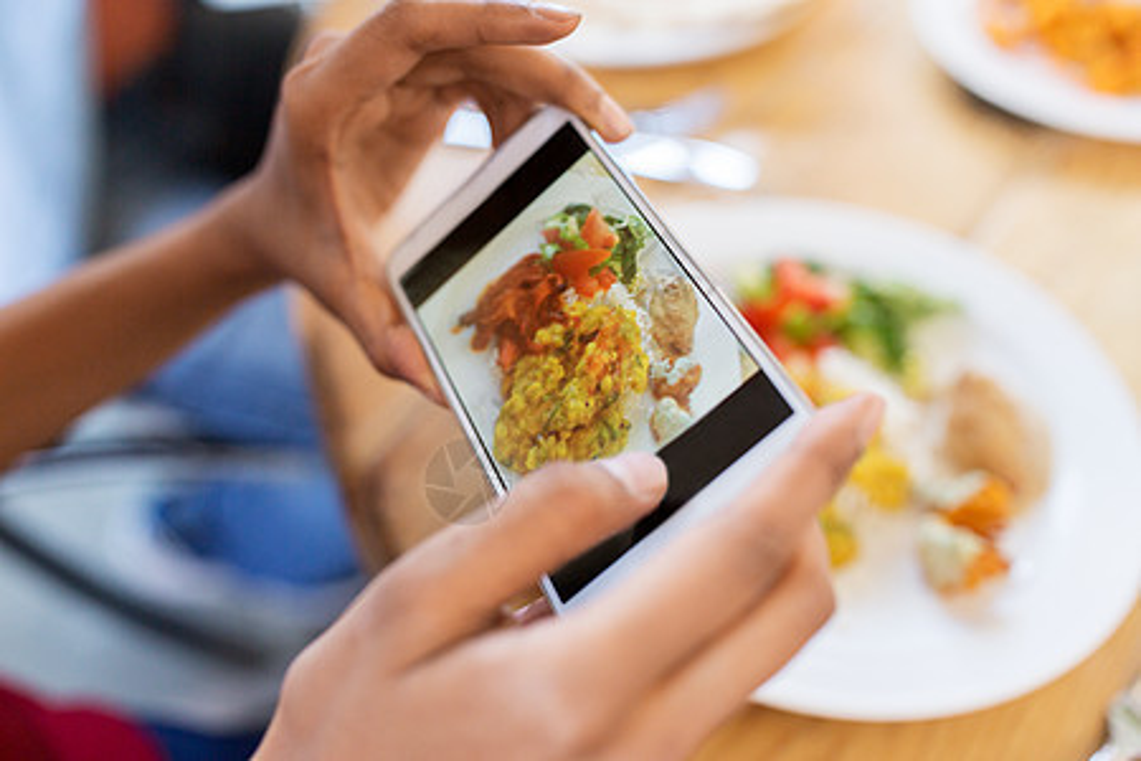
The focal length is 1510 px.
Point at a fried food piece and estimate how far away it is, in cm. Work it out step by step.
Position in the image: (995, 437)
Endpoints: (954, 386), (1043, 490)
Size in the image = √((1043 - 954)² + (490 - 386)²) = 137 px
True size ≈ 6.2 cm
Distance = focal length × true size / size in the image = 1510 × 6.2 / 137 = 68.3 cm
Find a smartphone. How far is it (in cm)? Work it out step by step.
Position in the image: (586, 338)
Endpoints: (470, 181), (713, 506)
Size in the image = √((713 - 470)² + (506 - 181)²) = 406 px
True size ≈ 13.0 cm
Distance = focal length × true size / size in the image = 1510 × 13.0 / 406 = 48.3 cm
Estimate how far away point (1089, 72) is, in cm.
84.3
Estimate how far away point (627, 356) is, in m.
0.474
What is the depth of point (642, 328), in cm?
47.5
